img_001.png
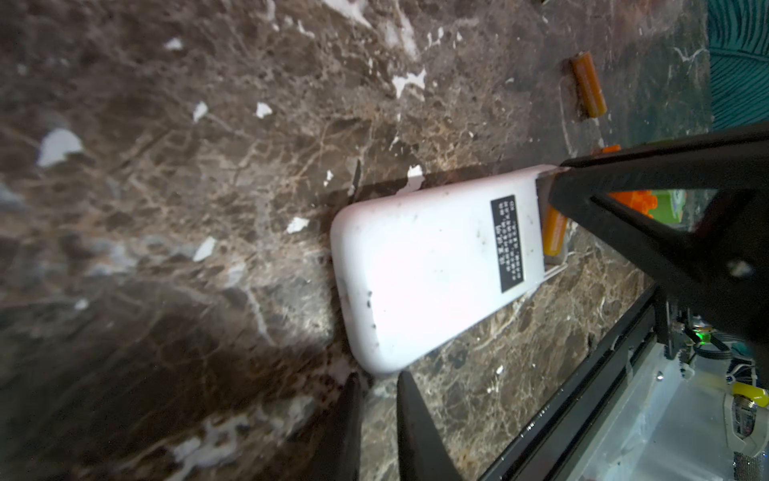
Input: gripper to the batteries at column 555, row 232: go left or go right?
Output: right
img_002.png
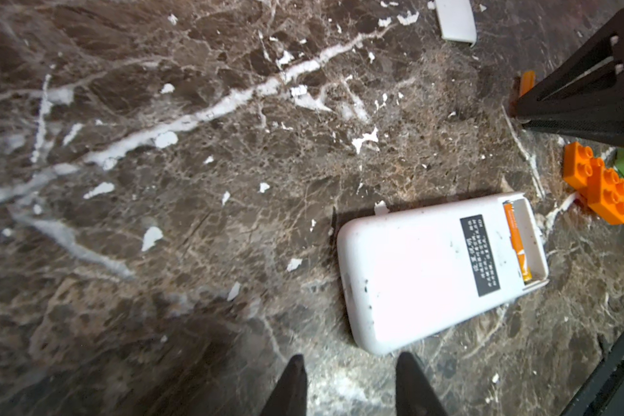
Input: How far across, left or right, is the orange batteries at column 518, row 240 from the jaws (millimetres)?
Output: right: 100 mm
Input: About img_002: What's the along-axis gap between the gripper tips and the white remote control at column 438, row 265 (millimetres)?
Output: ~59 mm
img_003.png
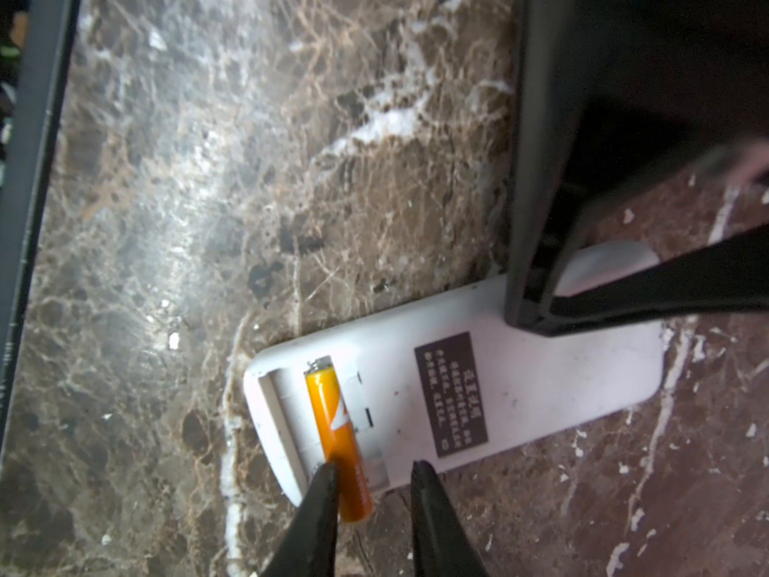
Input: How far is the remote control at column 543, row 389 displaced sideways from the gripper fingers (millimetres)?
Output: right: 55 mm
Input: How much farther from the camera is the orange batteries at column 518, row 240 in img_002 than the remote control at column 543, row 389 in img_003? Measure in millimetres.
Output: 83 mm
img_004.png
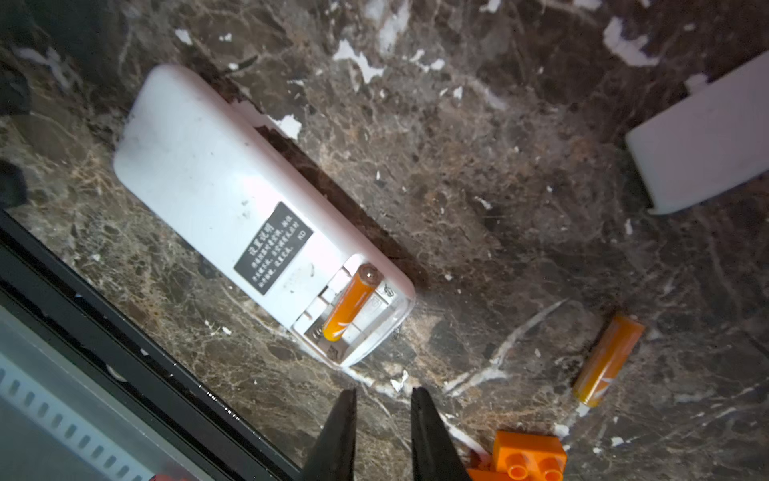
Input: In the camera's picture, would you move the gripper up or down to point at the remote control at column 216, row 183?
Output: up
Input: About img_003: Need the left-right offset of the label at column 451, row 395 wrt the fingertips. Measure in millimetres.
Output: right: 25 mm
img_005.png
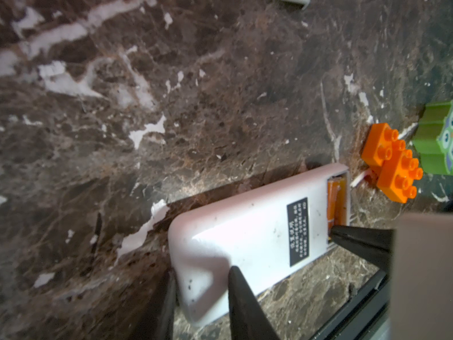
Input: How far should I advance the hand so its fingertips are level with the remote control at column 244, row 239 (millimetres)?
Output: ~10 mm
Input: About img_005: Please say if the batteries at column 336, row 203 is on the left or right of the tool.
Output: right
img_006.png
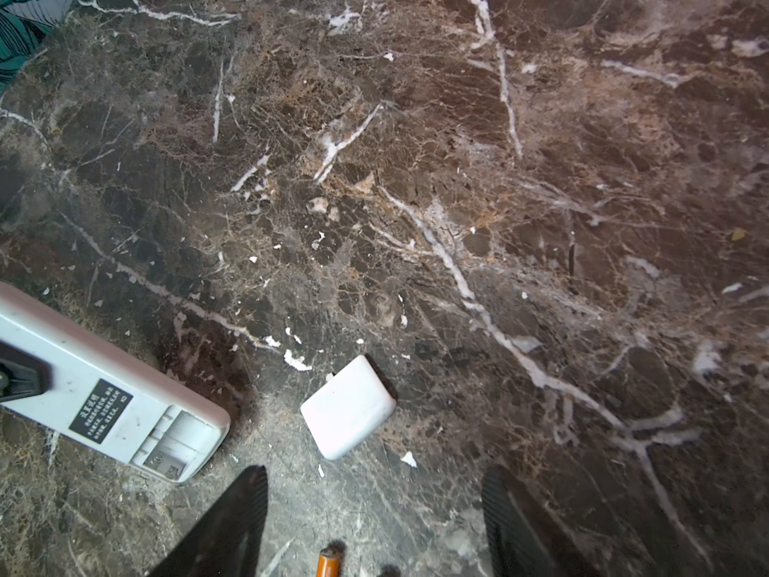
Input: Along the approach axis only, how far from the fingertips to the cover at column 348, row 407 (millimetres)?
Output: ~75 mm
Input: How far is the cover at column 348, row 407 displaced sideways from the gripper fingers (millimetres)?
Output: left: 11 mm
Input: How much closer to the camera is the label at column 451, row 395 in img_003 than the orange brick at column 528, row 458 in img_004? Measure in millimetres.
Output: 33 mm
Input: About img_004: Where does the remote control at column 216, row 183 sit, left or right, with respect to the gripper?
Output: left
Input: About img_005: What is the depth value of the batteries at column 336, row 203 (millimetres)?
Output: ~128 mm
